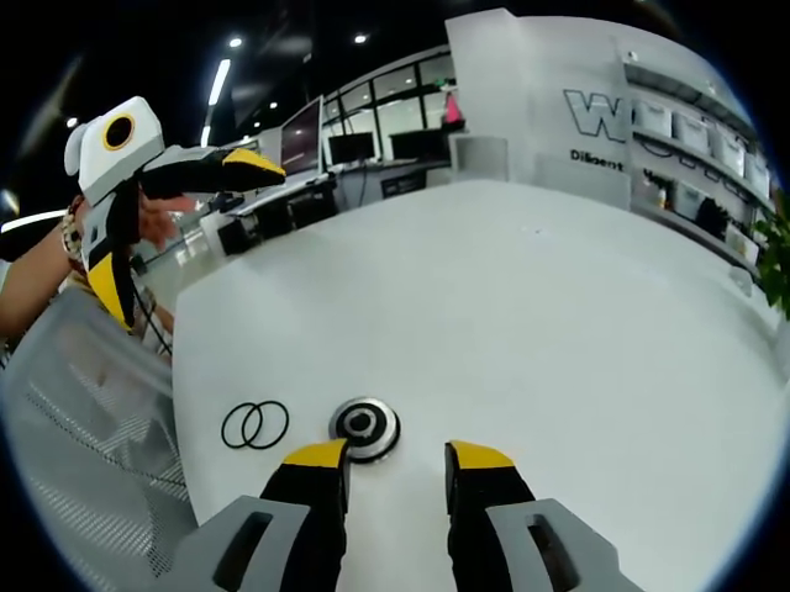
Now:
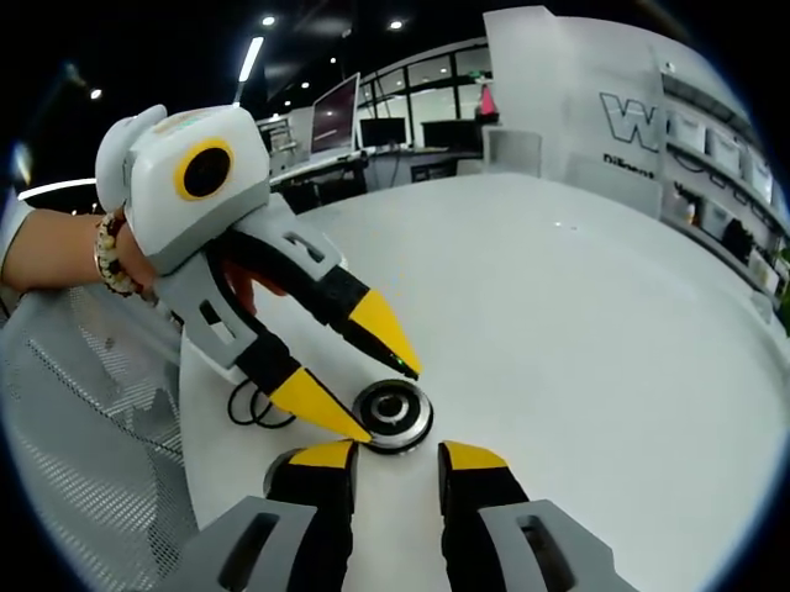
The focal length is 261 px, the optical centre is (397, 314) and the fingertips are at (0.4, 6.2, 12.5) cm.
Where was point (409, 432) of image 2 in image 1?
[379, 444]
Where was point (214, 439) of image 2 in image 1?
[210, 460]
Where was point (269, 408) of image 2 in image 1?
[259, 430]
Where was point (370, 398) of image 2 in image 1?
[343, 416]
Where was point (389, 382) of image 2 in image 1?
[358, 401]
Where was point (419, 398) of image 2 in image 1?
[385, 413]
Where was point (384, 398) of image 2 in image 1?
[355, 415]
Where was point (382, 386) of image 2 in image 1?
[352, 405]
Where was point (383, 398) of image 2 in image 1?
[354, 415]
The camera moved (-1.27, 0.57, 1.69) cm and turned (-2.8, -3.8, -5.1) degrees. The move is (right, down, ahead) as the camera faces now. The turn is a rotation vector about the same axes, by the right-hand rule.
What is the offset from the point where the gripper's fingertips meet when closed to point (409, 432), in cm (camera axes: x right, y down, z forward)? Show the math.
Same point in image 1: (379, 444)
Lens distortion: too large to triangulate
Depth by eye ≈ 11.8 cm
Right of the camera ≈ 0.6 cm
Down from the camera ≈ 5.7 cm
From the fingertips = (right, down, depth) - fingertips = (0.6, 5.7, 11.8) - (0.4, 6.2, 12.5) = (0.2, -0.5, -0.7) cm
Between the fingers? yes
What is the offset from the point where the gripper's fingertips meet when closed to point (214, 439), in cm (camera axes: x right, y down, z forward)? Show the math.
Same point in image 1: (210, 460)
Lens distortion: too large to triangulate
Depth by eye ≈ 13.1 cm
Right of the camera ≈ -12.6 cm
Down from the camera ≈ 8.6 cm
From the fingertips = (right, down, depth) - fingertips = (-12.6, 8.6, 13.1) - (0.4, 6.2, 12.5) = (-13.0, 2.4, 0.6) cm
Between the fingers? no
